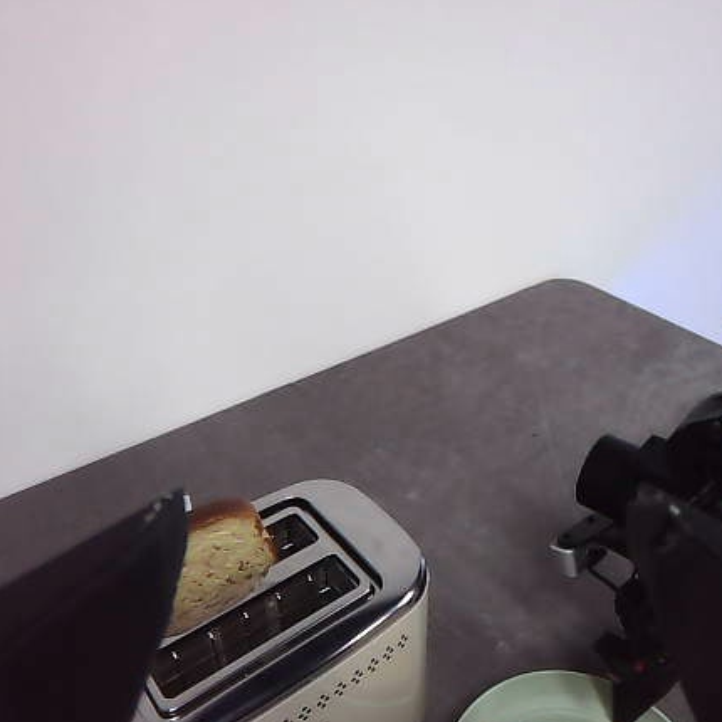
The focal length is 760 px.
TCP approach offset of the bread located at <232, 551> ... 33 centimetres
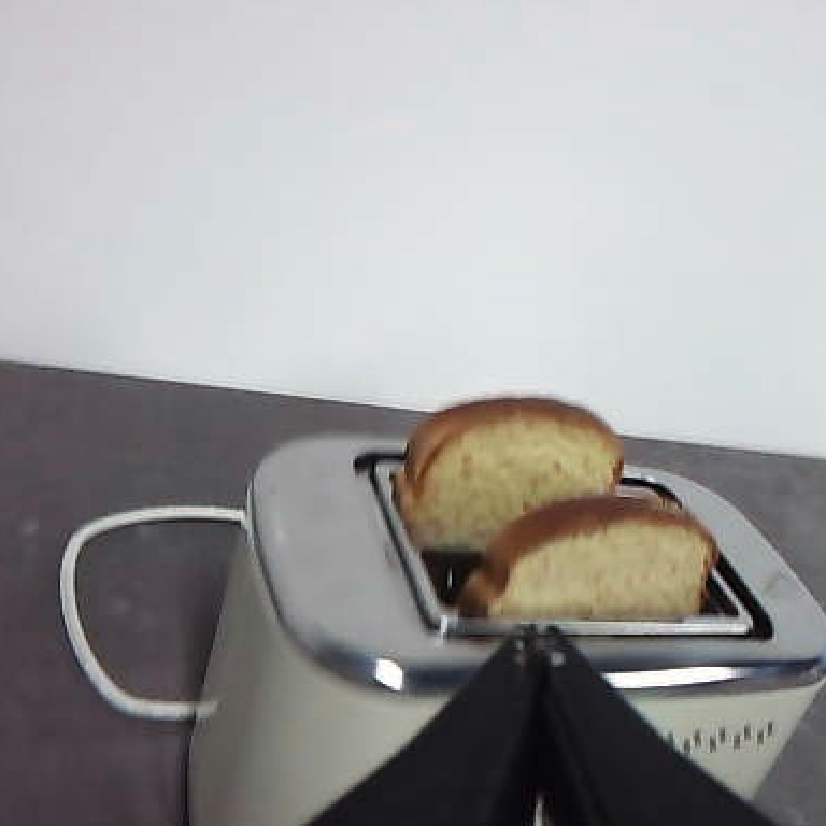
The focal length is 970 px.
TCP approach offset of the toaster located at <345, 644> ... 17 centimetres
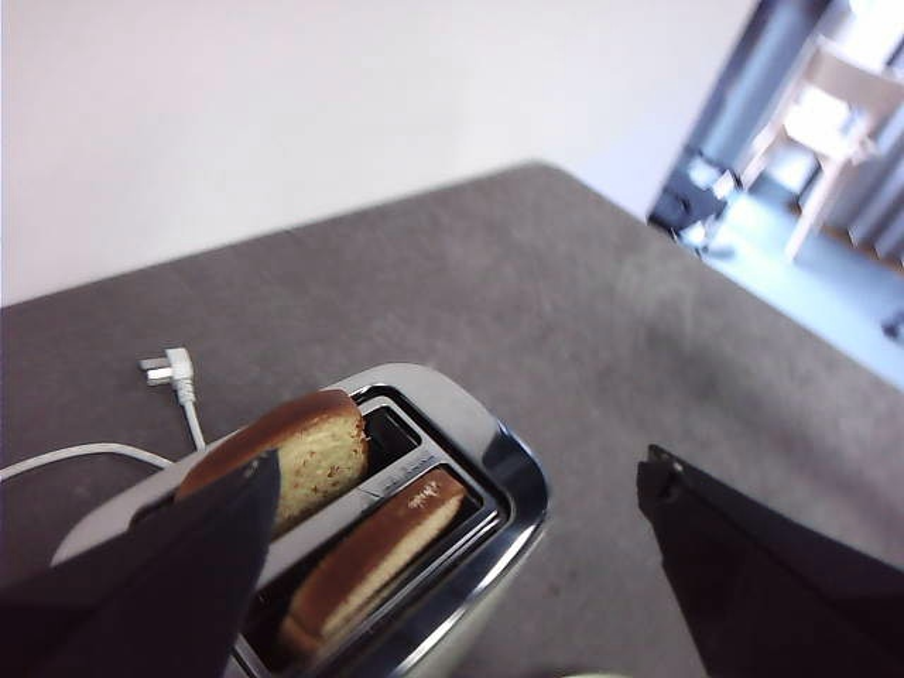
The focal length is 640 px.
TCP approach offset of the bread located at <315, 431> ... 18 centimetres
